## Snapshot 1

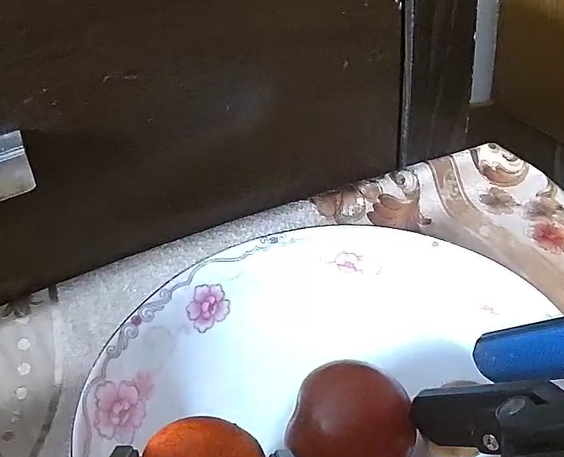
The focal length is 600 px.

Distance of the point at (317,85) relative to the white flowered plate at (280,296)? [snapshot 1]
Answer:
10.1 cm.
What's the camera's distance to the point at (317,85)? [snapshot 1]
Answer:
27.6 cm.
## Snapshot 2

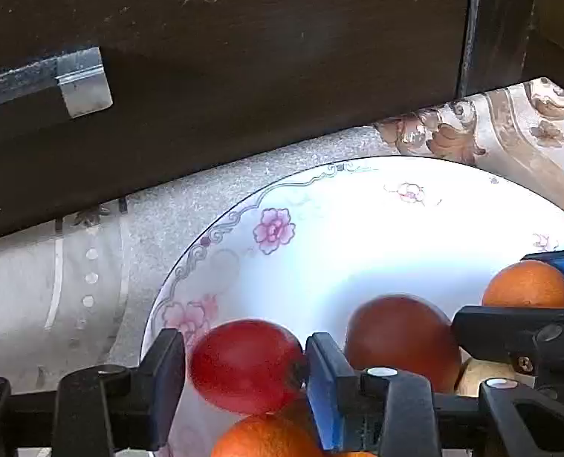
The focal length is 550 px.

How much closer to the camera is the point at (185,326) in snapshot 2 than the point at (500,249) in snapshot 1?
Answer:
9.3 cm.
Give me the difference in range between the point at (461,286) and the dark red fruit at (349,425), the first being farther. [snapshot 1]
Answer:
6.9 cm.
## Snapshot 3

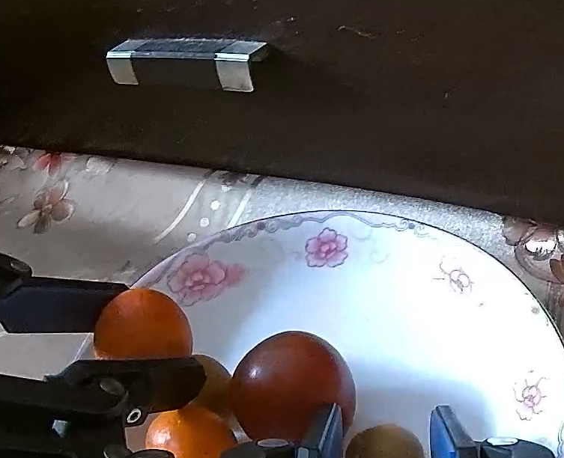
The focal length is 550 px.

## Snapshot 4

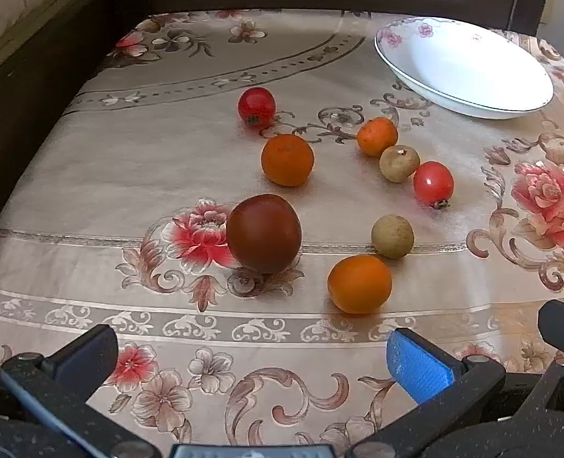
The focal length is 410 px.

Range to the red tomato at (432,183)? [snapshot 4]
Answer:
25.9 cm.
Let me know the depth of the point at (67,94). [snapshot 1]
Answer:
22.3 cm.
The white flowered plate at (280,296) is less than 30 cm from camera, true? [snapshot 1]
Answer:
Yes.
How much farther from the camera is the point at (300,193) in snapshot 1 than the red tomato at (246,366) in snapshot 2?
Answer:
16.1 cm.
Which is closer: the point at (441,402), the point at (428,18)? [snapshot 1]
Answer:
The point at (441,402).
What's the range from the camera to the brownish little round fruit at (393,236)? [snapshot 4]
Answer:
23.4 cm.
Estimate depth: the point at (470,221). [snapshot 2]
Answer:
23.1 cm.
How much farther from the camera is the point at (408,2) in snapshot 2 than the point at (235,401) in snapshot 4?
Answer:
5.9 cm.
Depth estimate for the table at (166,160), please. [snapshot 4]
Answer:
29.4 cm.
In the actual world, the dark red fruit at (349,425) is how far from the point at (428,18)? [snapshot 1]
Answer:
20.7 cm.
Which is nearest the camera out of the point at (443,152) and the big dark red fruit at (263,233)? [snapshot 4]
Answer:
The big dark red fruit at (263,233).
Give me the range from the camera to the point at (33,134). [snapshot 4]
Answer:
31.6 cm.
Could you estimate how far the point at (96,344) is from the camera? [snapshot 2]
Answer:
22.1 cm.
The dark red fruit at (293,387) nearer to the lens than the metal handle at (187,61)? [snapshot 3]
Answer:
Yes.
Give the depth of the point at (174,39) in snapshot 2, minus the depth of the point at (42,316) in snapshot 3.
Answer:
4.3 cm.
